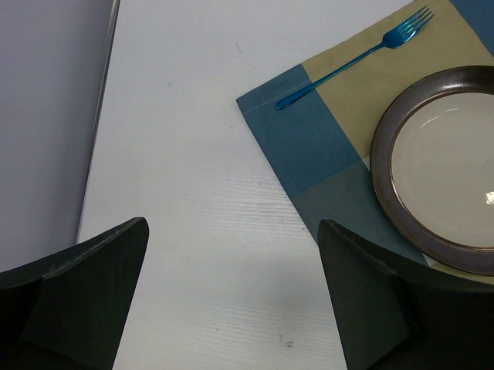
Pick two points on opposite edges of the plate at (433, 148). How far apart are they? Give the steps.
Real size: about 20.0 cm
Edge pixels: (432, 75), (432, 257)
Size in pixels = 257 - 75 = 182 px
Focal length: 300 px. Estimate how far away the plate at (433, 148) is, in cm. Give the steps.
Depth = focal length * real size / size in pixels = 300 * 20.0 / 182 = 33.0 cm
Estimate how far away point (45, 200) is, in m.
0.385
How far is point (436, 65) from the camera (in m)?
0.359
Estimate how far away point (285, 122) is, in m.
0.378
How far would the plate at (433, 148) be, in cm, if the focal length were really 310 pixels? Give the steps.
Depth = focal length * real size / size in pixels = 310 * 20.0 / 182 = 34.1 cm
